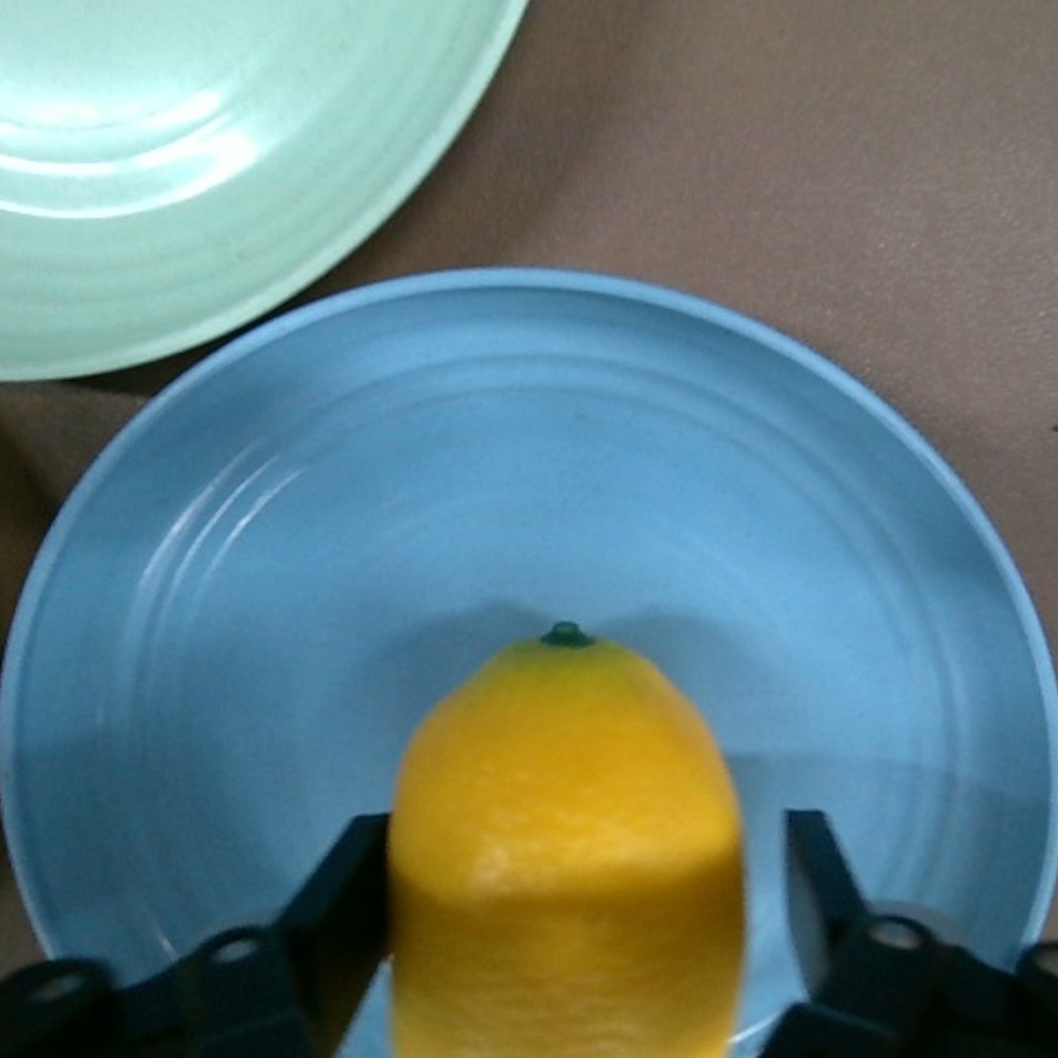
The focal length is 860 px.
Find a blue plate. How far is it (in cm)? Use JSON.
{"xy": [428, 468], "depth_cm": 16.0}
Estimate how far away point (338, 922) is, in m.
0.12
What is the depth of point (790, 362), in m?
0.14
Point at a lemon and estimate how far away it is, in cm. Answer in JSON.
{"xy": [565, 843], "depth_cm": 11.4}
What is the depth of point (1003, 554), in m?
0.14
